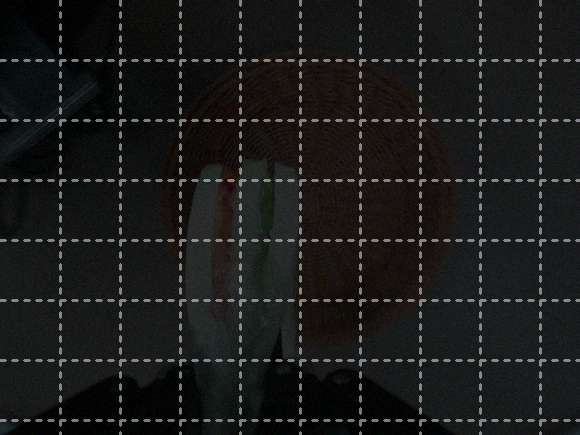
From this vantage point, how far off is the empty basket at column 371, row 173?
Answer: 14.3 inches
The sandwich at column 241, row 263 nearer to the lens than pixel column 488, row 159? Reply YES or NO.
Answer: YES
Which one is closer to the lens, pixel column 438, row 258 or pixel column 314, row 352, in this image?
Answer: pixel column 438, row 258
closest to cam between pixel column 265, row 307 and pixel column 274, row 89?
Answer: pixel column 265, row 307
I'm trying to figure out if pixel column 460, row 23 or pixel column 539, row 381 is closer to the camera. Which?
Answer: pixel column 460, row 23
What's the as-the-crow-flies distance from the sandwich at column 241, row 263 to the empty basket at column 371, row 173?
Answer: 10.2 inches
